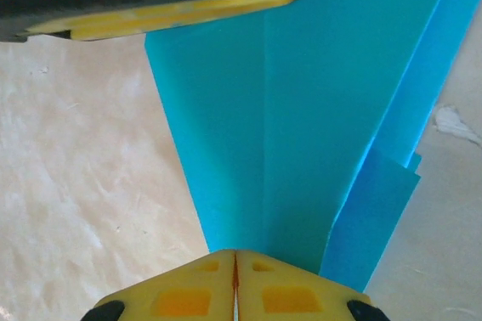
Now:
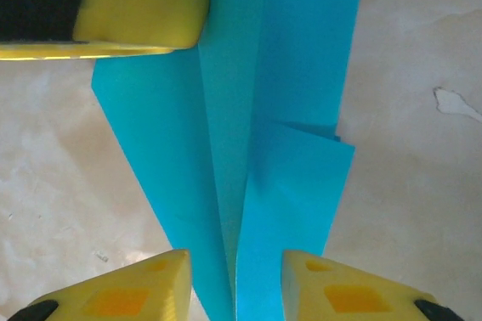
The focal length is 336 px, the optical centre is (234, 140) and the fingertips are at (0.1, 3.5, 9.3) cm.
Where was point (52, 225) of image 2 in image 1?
[158, 243]
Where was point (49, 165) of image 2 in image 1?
[150, 177]
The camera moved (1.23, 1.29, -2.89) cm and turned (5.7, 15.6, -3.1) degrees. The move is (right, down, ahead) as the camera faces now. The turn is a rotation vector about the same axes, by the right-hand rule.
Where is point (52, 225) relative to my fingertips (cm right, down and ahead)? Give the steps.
In image 1: (158, 243)
Lens distortion: small
Without the rotation = (158, 243) rotated by (-5.7, -15.6, 3.1) degrees = (40, 288)
Shift in y = 288 - 225 = 63 px
Pixels from centre = 288 - 140 = 148 px
Depth = (focal length * move down - pixels from centre * move ahead) / shift = (336 * 1.29 - 148 * (-2.89)) / 63 = (433.44 - (-427.72)) / 63 = 861.16 / 63 = 13.7 cm
Right of the camera = (x - centre x) * depth / focal length = (52 - 234) * 13.7 / 336 = -7.4 cm
Down from the camera = (y - centre y) * depth / focal length = (225 - 140) * 13.7 / 336 = 3.5 cm
Offset = (right, down, depth) - fingertips = (-7.4, 3.5, 13.7) - (0.1, 3.5, 9.3) = (-7.5, 0.0, 4.4) cm
Between the fingers? no
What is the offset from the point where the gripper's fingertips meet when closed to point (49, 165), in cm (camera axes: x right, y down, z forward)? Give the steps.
In image 1: (150, 177)
Lens distortion: small
Without the rotation = (150, 177) rotated by (-5.7, -15.6, 3.1) degrees = (37, 210)
Shift in y = 210 - 165 = 45 px
Pixels from centre = 210 - 140 = 70 px
Depth = (focal length * move down - pixels from centre * move ahead) / shift = (336 * 1.29 - 70 * (-2.89)) / 45 = (433.44 - (-202.3)) / 45 = 635.74 / 45 = 14.1 cm
Right of the camera = (x - centre x) * depth / focal length = (49 - 234) * 14.1 / 336 = -7.8 cm
Down from the camera = (y - centre y) * depth / focal length = (165 - 140) * 14.1 / 336 = 1.0 cm
Offset = (right, down, depth) - fingertips = (-7.8, 1.0, 14.1) - (0.1, 3.5, 9.3) = (-7.9, -2.5, 4.8) cm
Between the fingers? no
